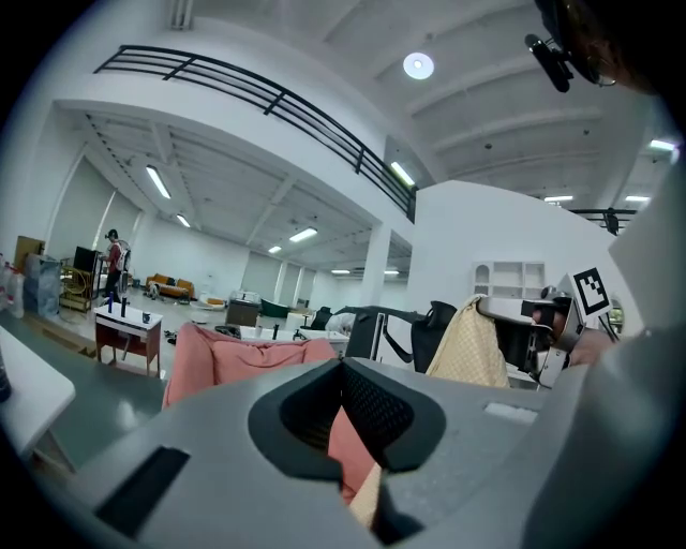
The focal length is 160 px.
**Question:** Can you tell how far point (298, 235) is from the camera, in feet?
**Answer:** 11.5 feet

**Question:** Which lies at a shorter distance from the camera: point (441, 198) or point (248, 311)?
**Answer:** point (441, 198)

**Question:** quick check: point (282, 260) or point (229, 221) closer to cam?
**Answer:** point (229, 221)

**Question:** Which lies at a shorter distance from the camera: point (280, 332) or point (256, 151)?
**Answer:** point (256, 151)

**Question:** Quick check: how far is point (256, 151) from point (441, 198), in feet?
**Answer:** 10.3 feet

